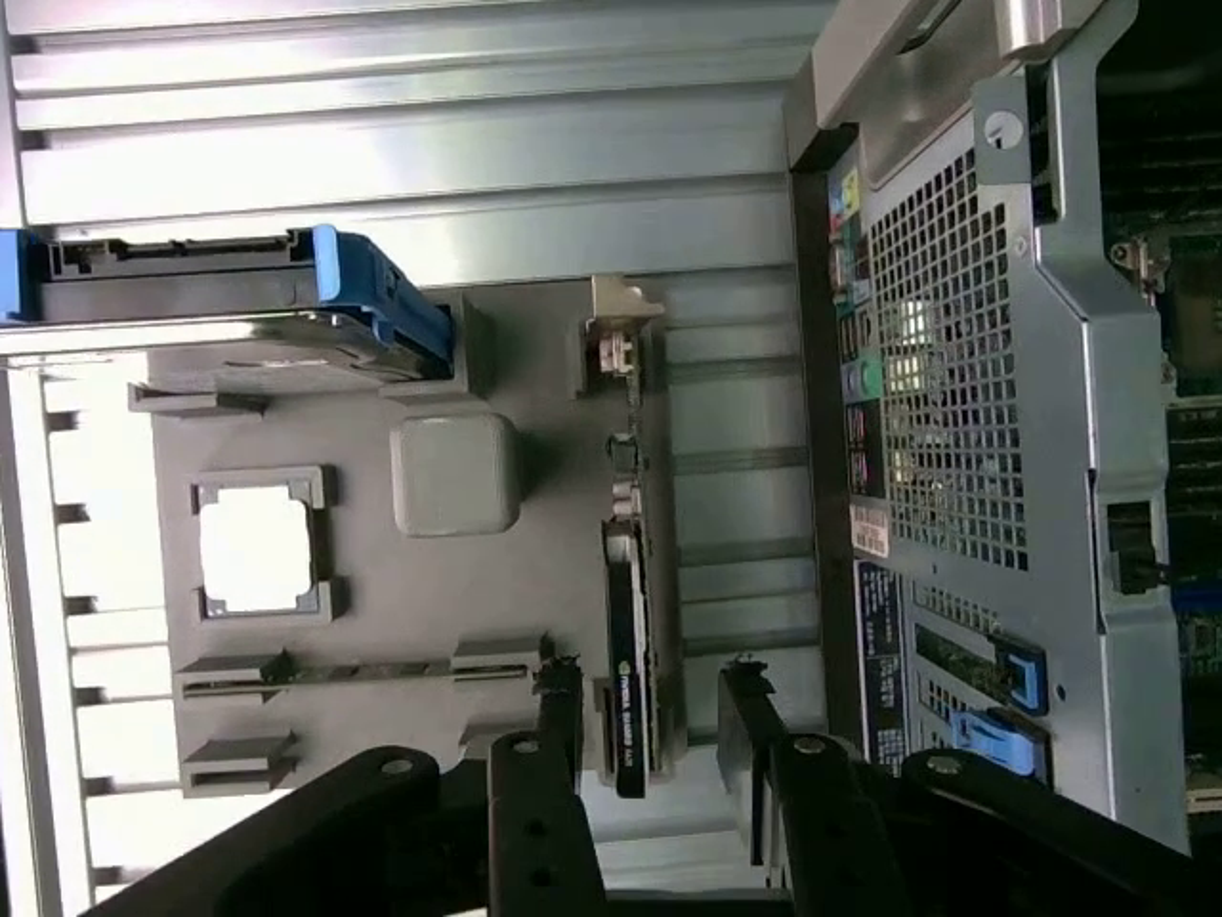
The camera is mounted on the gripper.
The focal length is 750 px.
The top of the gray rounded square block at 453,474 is 14.6 centimetres above the table.
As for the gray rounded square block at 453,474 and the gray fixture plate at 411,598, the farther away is the gray fixture plate.
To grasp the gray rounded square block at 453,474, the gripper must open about 2.9 centimetres.
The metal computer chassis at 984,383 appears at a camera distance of 20.0 centimetres.
